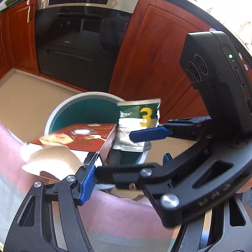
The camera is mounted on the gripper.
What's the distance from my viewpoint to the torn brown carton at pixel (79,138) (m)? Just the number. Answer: 0.144
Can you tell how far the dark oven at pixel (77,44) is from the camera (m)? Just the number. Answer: 0.462
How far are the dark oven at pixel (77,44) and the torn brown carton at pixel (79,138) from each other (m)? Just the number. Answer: 0.563
